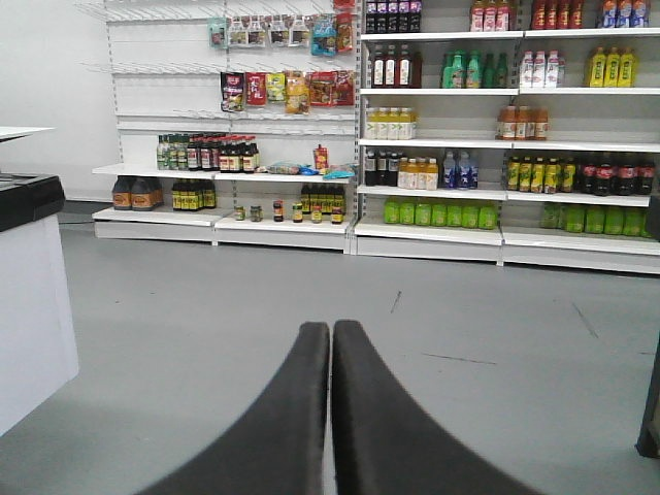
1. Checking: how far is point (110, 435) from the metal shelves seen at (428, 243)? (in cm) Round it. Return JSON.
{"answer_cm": 201}
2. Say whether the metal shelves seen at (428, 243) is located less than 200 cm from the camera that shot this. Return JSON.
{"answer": false}
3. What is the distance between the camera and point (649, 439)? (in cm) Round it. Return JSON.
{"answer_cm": 143}
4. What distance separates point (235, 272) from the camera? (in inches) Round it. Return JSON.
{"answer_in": 111}
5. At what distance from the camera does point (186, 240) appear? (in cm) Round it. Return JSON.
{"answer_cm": 337}
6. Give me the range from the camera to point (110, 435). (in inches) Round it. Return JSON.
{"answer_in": 60}
